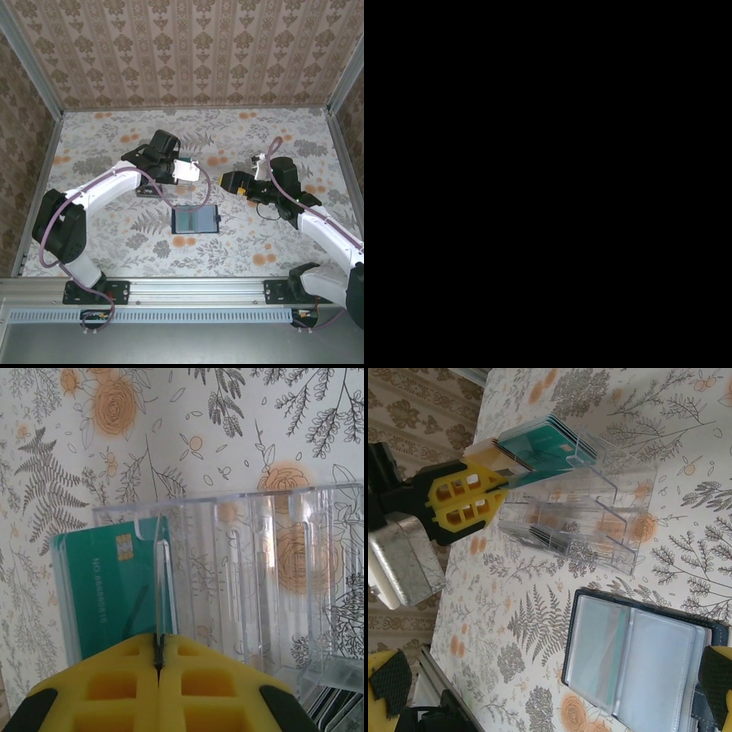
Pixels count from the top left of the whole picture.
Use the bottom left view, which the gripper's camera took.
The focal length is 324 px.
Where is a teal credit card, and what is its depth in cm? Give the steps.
Location: (108, 587)
Edge pixels: (59, 599), (153, 585)
Apparent span = √((153 − 59)² + (599 − 585)²) = 95 px
Actual span ≈ 4.1 cm
Depth = focal length × actual span ÷ apparent span = 324 × 4.1 ÷ 95 = 14.0 cm
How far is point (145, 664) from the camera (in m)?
0.07
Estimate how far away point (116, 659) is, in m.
0.08
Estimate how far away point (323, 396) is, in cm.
16.7
